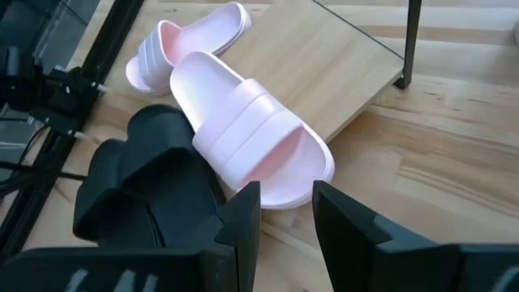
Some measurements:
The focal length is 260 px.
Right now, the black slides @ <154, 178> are 246 millimeters from the gripper tips.
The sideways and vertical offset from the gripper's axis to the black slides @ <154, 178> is 141 millimeters left and 89 millimeters down.
